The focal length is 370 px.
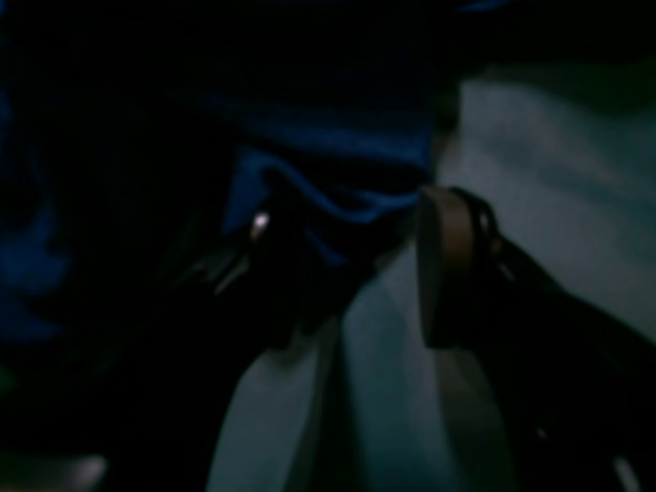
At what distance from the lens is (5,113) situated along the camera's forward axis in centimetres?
13.8

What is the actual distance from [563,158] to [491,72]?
0.043 metres

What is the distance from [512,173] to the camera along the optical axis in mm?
124

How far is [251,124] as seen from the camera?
0.443 ft

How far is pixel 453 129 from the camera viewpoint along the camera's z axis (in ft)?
0.432

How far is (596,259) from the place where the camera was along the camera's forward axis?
4.40 inches

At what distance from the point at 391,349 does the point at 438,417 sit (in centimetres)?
2.4

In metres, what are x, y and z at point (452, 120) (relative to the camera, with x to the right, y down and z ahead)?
(0.046, -0.046, 0.132)

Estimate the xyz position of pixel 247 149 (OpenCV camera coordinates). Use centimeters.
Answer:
(-2.8, -3.4, 13.5)

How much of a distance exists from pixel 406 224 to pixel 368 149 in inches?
1.10

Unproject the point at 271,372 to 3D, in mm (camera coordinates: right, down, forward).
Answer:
(-17, 40, 120)

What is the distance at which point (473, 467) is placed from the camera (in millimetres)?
103

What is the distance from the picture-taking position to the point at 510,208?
121 mm

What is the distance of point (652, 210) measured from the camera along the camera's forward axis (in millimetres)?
113

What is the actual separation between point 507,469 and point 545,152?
0.104 m

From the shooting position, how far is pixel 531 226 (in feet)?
0.387

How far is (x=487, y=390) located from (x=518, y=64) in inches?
4.70

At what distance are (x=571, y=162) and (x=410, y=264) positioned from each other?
0.068 meters
